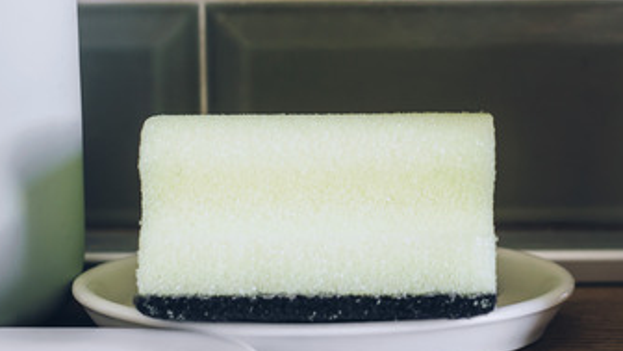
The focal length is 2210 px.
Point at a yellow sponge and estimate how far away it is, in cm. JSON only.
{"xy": [316, 218], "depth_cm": 57.3}
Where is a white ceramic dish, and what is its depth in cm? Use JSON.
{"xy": [358, 338], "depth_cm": 57.5}
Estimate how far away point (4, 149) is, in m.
0.59
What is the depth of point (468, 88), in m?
0.68
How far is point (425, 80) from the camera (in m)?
0.68
